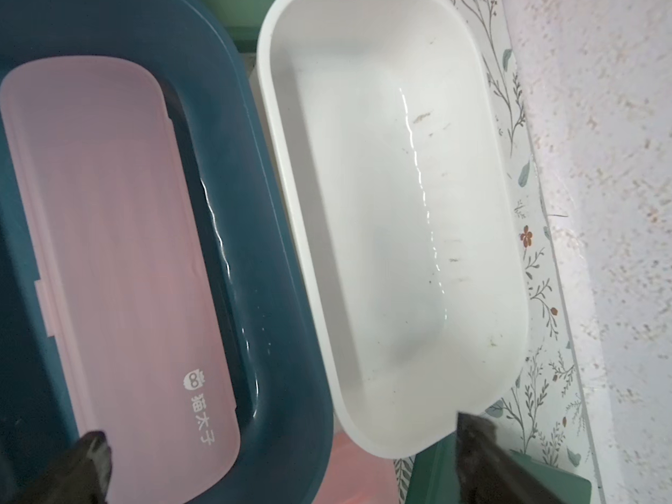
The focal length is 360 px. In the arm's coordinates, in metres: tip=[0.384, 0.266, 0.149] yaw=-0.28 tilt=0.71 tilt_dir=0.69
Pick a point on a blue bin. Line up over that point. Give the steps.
Blue bin: at (275, 324)
Where the gripper would land: (198, 369)
Offset right in the image ≈ 0.037 m
Offset up in the image ≈ 0.022 m
Image right, in the arm's axes = (cos(yaw), sin(yaw)) = (cos(-0.28), sin(-0.28)) = (0.961, -0.276)
Image up, in the arm's axes = (-sin(yaw), cos(yaw)) = (0.276, 0.961)
Move = offset right · image right + offset up · image up = 0.037 · (0.961, -0.276) + 0.022 · (0.276, 0.961) = (0.042, 0.011) m
New position = tip + move = (0.384, 0.266) + (0.042, 0.011) = (0.426, 0.277) m
Length of the move = √(0.042² + 0.011²) = 0.043 m
Lined up already (within 0.02 m)? 0.043 ≥ 0.02, so no
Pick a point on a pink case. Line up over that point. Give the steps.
Pink case: at (117, 295)
Where the gripper would land: (198, 369)
Offset right in the image ≈ -0.041 m
Offset up in the image ≈ 0.036 m
Image right, in the arm's axes = (cos(yaw), sin(yaw)) = (cos(-0.28), sin(-0.28)) = (0.961, -0.276)
Image up, in the arm's axes = (-sin(yaw), cos(yaw)) = (0.276, 0.961)
Move = offset right · image right + offset up · image up = -0.041 · (0.961, -0.276) + 0.036 · (0.276, 0.961) = (-0.029, 0.046) m
New position = tip + move = (0.384, 0.266) + (-0.029, 0.046) = (0.355, 0.312) m
Length of the move = √((-0.029)² + 0.046²) = 0.054 m
Lined up already (within 0.02 m)? 0.054 ≥ 0.02, so no
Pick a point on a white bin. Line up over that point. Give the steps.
White bin: at (386, 212)
Where the gripper would land: (198, 369)
Offset right in the image ≈ 0.148 m
Offset up in the image ≈ 0.096 m
Image right, in the arm's axes = (cos(yaw), sin(yaw)) = (cos(-0.28), sin(-0.28)) = (0.961, -0.276)
Image up, in the arm's axes = (-sin(yaw), cos(yaw)) = (0.276, 0.961)
Move = offset right · image right + offset up · image up = 0.148 · (0.961, -0.276) + 0.096 · (0.276, 0.961) = (0.169, 0.051) m
New position = tip + move = (0.384, 0.266) + (0.169, 0.051) = (0.553, 0.317) m
Length of the move = √(0.169² + 0.051²) = 0.177 m
Lined up already (within 0.02 m)? 0.177 ≥ 0.02, so no
